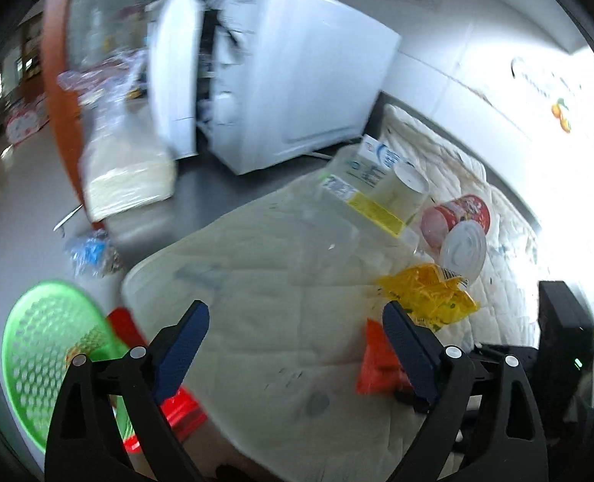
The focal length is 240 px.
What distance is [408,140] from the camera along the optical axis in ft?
1.265

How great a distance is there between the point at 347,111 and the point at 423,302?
1.012ft

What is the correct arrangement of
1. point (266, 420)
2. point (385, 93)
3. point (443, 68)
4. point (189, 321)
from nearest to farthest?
point (189, 321), point (266, 420), point (443, 68), point (385, 93)

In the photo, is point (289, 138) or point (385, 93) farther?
point (385, 93)

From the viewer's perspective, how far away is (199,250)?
0.213 meters

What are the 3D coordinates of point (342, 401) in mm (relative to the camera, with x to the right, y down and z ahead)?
(37, 131, 158)

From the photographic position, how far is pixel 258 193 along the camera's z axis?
28.7 cm

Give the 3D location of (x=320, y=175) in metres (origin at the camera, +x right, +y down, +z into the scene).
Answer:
(0.034, -0.095, 0.335)

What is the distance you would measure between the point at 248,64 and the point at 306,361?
27.3 cm

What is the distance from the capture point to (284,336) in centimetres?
18.5

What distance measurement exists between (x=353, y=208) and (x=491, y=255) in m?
0.337

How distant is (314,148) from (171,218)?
0.242 metres

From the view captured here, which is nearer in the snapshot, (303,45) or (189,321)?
(189,321)

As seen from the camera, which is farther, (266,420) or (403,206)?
(403,206)

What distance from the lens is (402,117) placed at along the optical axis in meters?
0.336

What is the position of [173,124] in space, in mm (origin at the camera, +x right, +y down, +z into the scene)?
(-155, -145, 239)

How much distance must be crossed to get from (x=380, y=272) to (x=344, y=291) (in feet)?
0.179

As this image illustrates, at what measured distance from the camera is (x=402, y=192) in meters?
0.228

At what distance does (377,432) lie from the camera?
0.142 m

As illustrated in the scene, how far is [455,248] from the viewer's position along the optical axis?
257 mm

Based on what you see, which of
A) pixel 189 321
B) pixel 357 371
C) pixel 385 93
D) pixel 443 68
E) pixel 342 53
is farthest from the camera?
pixel 385 93

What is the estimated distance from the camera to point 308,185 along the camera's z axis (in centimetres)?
31.1

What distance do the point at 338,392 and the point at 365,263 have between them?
14.1 centimetres
